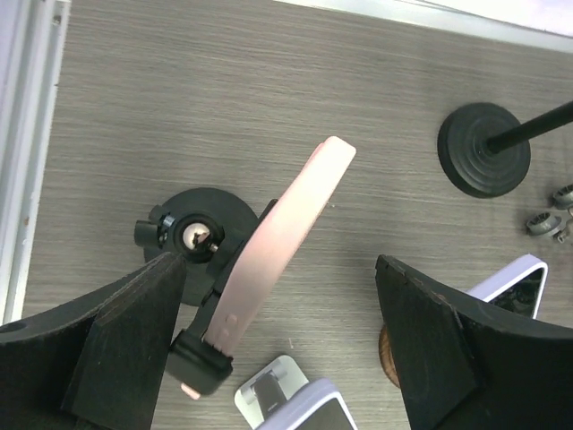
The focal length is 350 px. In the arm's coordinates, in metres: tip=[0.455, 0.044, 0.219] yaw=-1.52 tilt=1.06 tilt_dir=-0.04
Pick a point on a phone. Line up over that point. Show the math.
Phone: at (516, 288)
Going straight down, the gripper lands at: (279, 260)
Gap right in the image ≈ 0.149 m
Gap up in the image ≈ -0.015 m
Image right, in the arm's axes = (cos(yaw), sin(yaw)) = (cos(-1.52), sin(-1.52)) = (0.051, -0.999)
Image up, in the arm's axes = (-sin(yaw), cos(yaw)) = (0.999, 0.051)
Move = gap right × image right + gap up × image up = 0.149 × (0.051, -0.999) + (-0.015) × (0.999, 0.051) = (-0.007, -0.150) m
Goal = tip + move = (0.455, 0.044) + (-0.007, -0.150) = (0.448, -0.106) m
Distance to move = √((-0.007)² + (-0.150)²) = 0.150 m
Lined up before the move (within 0.02 m)? 0.150 ≥ 0.02, so no
